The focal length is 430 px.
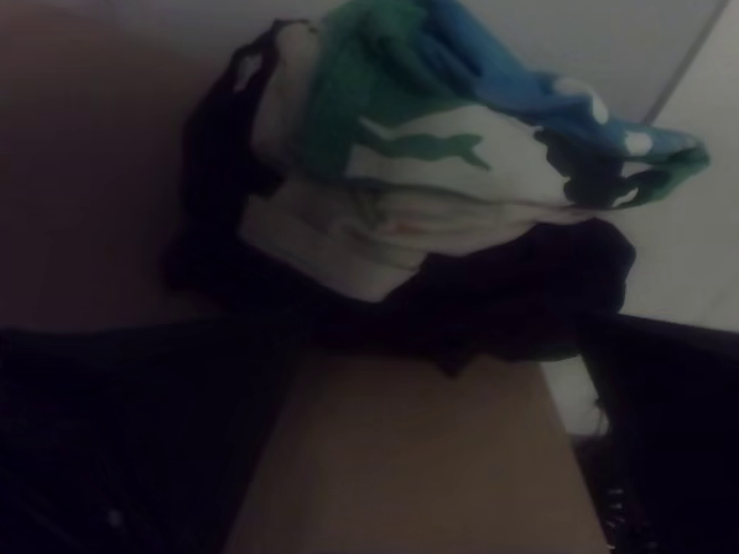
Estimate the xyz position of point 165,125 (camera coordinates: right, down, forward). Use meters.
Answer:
(-0.193, -0.128, 0.341)

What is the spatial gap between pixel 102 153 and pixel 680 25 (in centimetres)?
84.8

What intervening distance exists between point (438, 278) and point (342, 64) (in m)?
0.120

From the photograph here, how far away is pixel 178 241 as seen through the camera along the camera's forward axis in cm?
25.4

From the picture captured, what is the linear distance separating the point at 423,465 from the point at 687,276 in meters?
1.011

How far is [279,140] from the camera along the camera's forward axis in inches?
8.08

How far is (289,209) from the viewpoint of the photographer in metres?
0.196

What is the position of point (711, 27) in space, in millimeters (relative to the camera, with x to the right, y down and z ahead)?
(607, -439, 481)

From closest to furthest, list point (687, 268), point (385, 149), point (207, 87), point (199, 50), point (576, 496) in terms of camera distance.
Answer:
point (385, 149) → point (576, 496) → point (207, 87) → point (199, 50) → point (687, 268)

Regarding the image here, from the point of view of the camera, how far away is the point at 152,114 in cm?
34.4

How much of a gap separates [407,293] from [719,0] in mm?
806

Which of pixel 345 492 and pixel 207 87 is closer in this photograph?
pixel 345 492

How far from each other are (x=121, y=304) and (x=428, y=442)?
7.29 inches

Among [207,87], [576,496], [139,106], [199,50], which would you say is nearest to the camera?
[576,496]

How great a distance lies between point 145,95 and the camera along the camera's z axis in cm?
36.1

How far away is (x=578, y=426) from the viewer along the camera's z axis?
4.262 ft

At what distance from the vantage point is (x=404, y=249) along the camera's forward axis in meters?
0.201

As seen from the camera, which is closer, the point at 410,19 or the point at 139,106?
the point at 410,19

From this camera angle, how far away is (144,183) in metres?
0.279

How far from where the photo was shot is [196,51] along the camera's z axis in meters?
0.576

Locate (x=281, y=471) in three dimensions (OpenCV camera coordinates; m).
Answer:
(-0.044, 0.092, 0.184)

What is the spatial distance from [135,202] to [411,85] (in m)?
0.203

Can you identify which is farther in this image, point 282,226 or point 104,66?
point 104,66
